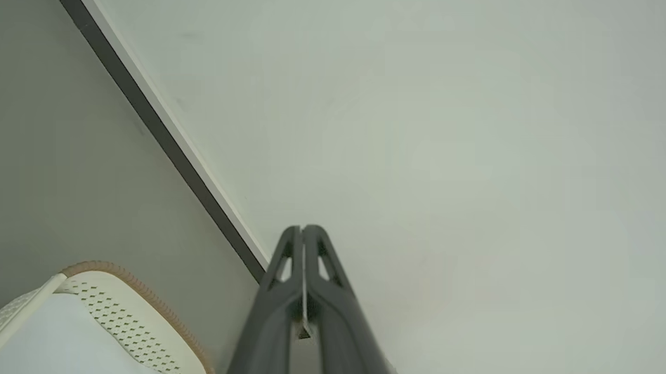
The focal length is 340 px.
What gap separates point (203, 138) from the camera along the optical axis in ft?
2.321

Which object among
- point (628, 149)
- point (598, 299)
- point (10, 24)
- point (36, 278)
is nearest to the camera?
point (36, 278)

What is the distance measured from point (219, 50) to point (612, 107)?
681mm

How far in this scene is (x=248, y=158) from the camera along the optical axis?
2.380ft

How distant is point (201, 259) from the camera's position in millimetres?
736

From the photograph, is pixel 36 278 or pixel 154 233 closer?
pixel 36 278

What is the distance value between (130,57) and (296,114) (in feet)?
1.087

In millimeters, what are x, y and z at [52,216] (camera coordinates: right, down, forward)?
(-410, 42, 452)

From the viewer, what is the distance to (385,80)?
62.3 cm

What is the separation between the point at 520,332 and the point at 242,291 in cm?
74.1

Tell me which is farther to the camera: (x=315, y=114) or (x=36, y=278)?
(x=315, y=114)

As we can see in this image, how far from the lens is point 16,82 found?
46.0cm

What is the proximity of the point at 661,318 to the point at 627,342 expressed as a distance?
0.350 feet

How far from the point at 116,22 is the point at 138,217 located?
36.0cm

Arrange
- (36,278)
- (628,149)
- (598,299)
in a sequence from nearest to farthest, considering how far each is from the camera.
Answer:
(36,278) < (628,149) < (598,299)

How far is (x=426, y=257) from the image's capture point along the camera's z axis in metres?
0.825

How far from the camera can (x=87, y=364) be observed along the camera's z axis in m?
0.387

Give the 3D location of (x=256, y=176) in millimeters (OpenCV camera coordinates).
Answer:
(-170, -23, 746)

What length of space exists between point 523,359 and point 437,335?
25.5cm

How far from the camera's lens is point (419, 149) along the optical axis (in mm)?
685

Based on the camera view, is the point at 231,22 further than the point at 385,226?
No

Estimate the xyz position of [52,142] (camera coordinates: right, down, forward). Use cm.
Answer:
(-43.7, -7.2, 48.8)

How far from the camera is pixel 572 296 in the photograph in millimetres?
843
